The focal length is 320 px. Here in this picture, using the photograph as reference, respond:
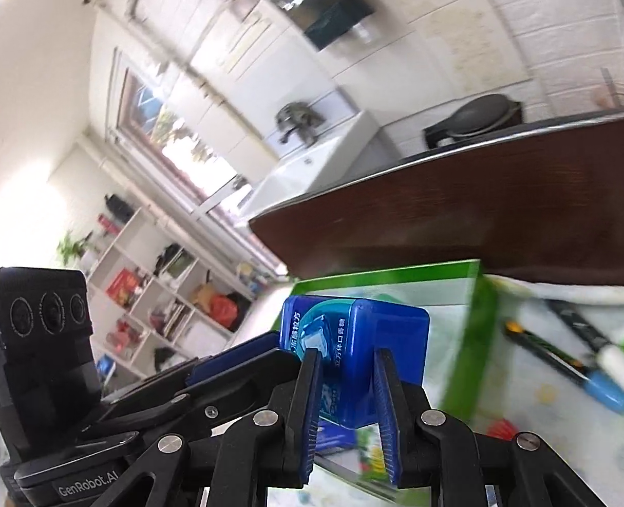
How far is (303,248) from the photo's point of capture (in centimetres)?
44.1

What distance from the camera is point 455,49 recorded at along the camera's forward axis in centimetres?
52.7

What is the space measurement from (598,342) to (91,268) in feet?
7.802

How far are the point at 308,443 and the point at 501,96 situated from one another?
21.59 inches

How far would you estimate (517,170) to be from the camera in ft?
0.553

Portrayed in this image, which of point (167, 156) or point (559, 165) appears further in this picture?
point (167, 156)

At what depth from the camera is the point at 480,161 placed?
0.182 meters

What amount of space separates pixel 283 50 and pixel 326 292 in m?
0.699

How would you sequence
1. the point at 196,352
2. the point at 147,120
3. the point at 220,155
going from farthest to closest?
the point at 196,352 → the point at 147,120 → the point at 220,155

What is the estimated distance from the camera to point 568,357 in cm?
17.3

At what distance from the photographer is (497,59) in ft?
1.609

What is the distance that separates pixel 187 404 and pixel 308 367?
0.057 m

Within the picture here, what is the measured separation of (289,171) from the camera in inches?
38.16

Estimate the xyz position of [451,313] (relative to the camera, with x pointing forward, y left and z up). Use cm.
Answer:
(30.2, -14.4, -6.1)

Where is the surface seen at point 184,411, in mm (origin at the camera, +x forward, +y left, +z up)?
(111, 54, -63)

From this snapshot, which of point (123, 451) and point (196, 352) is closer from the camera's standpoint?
point (123, 451)

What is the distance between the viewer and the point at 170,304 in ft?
6.944

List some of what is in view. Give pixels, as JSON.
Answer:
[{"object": "giraffe-print cloth", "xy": [603, 480]}]
